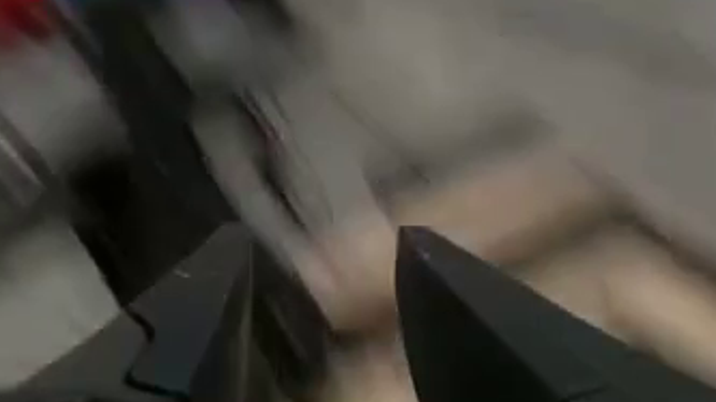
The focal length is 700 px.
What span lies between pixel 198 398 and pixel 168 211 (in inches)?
15.76

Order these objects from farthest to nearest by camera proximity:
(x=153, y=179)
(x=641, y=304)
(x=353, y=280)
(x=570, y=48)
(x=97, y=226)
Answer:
(x=570, y=48) → (x=97, y=226) → (x=353, y=280) → (x=641, y=304) → (x=153, y=179)

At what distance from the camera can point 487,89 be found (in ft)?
9.872

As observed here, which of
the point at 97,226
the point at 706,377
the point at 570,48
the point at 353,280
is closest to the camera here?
the point at 706,377

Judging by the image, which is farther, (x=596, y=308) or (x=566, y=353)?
(x=596, y=308)

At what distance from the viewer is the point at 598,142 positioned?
2468 mm

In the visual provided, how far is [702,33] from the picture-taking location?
9.523ft

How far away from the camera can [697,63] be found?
8.973 ft

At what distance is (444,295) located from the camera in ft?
0.280

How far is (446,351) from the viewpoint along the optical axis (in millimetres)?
86

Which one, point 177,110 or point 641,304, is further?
point 641,304

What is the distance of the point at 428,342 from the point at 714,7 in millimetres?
3393

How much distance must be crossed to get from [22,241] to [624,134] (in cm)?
207.0

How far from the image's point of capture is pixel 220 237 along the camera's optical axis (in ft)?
0.324

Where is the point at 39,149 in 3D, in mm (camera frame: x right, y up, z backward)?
(-507, 80, -1050)

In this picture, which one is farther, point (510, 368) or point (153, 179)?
point (153, 179)

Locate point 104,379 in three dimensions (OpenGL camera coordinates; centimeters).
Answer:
(-2.2, -1.6, -6.0)

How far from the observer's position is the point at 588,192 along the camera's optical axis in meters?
0.790

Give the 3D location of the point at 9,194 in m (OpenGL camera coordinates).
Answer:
(-0.552, 0.008, -1.043)

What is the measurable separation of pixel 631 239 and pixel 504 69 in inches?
98.39

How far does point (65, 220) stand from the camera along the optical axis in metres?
0.990

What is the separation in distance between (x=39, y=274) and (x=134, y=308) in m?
0.988

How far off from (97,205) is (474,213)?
556 millimetres
